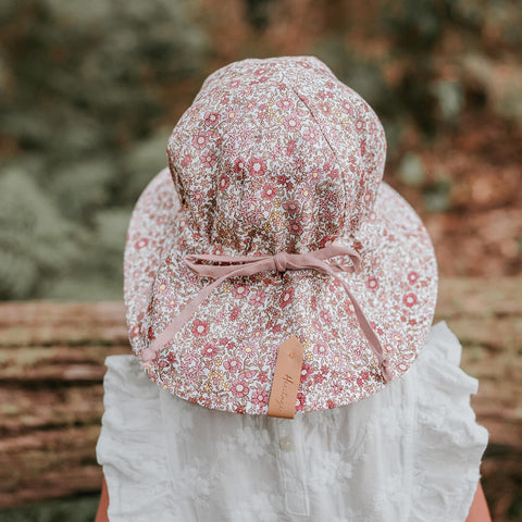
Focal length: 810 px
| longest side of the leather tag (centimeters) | 6.3 |
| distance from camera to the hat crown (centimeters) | 61.5 |
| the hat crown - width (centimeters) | 16.8 |
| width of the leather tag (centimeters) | 1.9 |
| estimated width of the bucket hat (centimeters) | 24.1 |
